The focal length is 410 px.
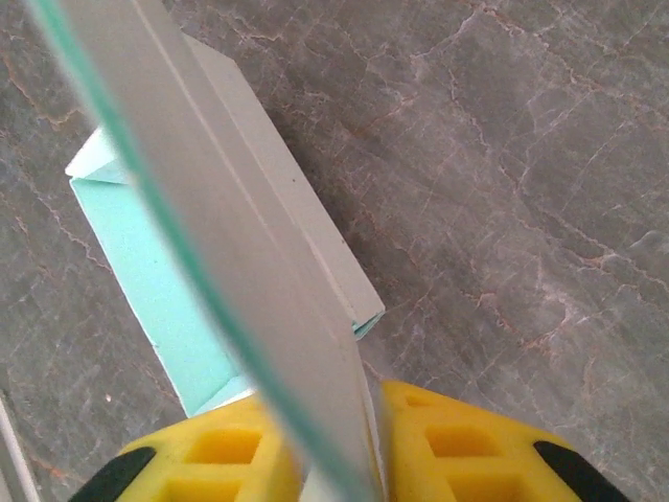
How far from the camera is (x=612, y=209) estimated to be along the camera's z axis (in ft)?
0.623

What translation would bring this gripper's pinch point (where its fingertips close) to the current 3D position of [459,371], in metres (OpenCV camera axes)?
(0.060, 0.027, 0.110)

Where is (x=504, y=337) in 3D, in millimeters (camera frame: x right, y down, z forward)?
(81, 44, 199)

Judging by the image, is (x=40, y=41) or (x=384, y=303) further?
(x=40, y=41)

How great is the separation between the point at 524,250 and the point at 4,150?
34.8 cm

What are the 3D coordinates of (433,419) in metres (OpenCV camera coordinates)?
(0.017, 0.031, 0.072)

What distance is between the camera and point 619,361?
0.186m

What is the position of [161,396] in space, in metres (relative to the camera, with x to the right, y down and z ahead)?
(-0.107, 0.090, 0.245)

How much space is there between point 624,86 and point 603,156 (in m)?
0.034

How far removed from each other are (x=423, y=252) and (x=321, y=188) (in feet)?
0.216

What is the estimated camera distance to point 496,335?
200 mm

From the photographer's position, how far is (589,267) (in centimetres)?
19.1

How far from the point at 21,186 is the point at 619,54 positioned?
0.370 metres

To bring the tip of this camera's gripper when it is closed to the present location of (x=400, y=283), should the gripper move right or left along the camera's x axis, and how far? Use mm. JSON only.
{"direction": "right", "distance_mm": 32}

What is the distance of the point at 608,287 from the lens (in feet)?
0.619

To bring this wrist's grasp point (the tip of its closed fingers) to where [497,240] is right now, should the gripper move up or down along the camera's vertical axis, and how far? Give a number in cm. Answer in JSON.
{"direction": "up", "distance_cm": 3.9}

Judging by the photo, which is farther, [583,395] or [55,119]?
[55,119]

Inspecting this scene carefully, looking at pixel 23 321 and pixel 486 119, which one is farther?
pixel 23 321

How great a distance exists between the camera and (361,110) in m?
0.223

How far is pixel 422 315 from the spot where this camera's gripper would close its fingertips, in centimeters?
12.4

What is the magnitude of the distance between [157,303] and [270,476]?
0.570ft

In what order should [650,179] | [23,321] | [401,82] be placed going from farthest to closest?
1. [23,321]
2. [401,82]
3. [650,179]

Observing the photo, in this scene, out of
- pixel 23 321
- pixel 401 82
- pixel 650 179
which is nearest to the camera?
pixel 650 179

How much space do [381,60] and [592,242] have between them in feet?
0.467

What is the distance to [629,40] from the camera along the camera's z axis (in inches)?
7.56

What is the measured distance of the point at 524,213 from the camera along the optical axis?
7.86 inches

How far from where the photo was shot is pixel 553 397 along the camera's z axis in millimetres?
192
